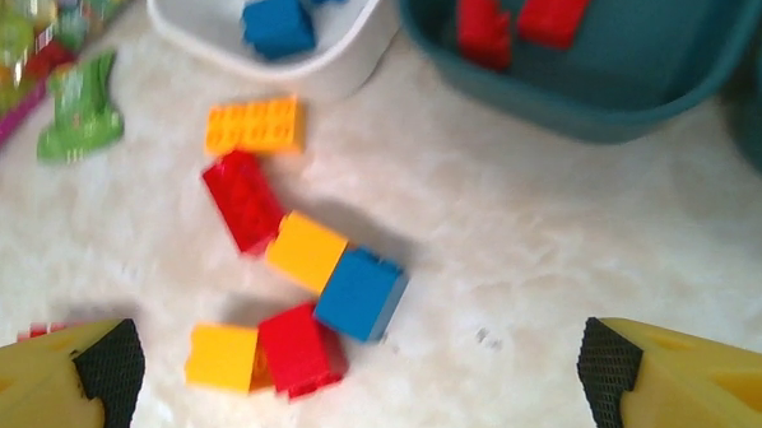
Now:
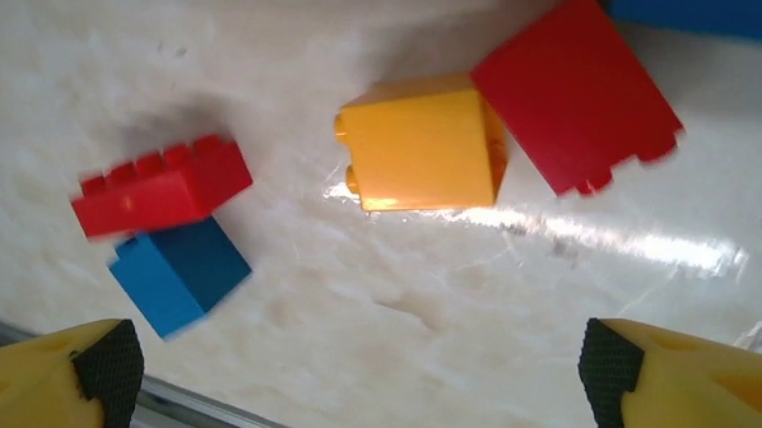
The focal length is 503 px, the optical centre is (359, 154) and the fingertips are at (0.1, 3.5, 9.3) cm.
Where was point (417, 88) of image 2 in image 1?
[237, 327]
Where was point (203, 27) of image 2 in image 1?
[151, 265]
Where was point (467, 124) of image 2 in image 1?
[248, 347]
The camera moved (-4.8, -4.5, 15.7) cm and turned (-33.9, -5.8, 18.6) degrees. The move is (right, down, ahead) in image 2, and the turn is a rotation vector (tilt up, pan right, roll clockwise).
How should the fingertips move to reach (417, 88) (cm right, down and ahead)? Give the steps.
In image 1: (237, 327)
Lens distortion: small
With the camera's turn undone = (237, 327) rotated by (33.9, 5.8, -18.6) degrees = (304, 45)
Shift in x = 304 - 417 = -113 px
Pixels from centre = 304 - 359 = -55 px
Depth = (focal length × move right - pixels from centre × move ahead) / shift = (503 × (-4.8) - (-55) × 15.7) / (-113) = (-2414.4 - (-863.5)) / (-113) = -1550.9 / (-113) = 13.7 cm
Right of the camera = (x - centre x) × depth / focal length = (417 - 359) × 13.7 / 503 = 1.6 cm
Down from the camera = (y - centre y) × depth / focal length = (88 - 154) × 13.7 / 503 = -1.8 cm
Offset = (right, down, depth) - fingertips = (1.6, -1.8, 13.7) - (0.1, 3.5, 9.3) = (1.5, -5.3, 4.4) cm
Would closing now pinch that exact spot? no
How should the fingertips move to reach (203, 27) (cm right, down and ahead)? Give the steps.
In image 1: (151, 265)
Lens distortion: small, but the parallax is too slight for a reliable depth
Depth by eye ≈ 18.2 cm
Right of the camera = (x - centre x) × depth / focal length = (203 - 359) × 18.2 / 503 = -5.6 cm
Down from the camera = (y - centre y) × depth / focal length = (27 - 154) × 18.2 / 503 = -4.6 cm
Offset = (right, down, depth) - fingertips = (-5.6, -4.6, 18.2) - (0.1, 3.5, 9.3) = (-5.7, -8.1, 8.9) cm
Would closing now pinch that exact spot? no
